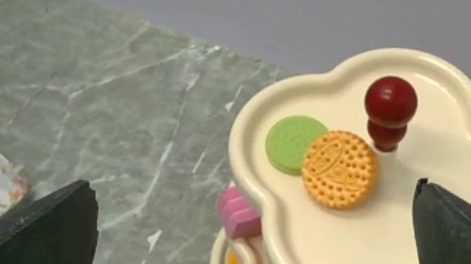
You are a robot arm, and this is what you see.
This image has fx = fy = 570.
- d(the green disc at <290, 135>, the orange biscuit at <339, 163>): 4.8 centimetres.
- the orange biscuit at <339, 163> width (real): 4.7 centimetres.
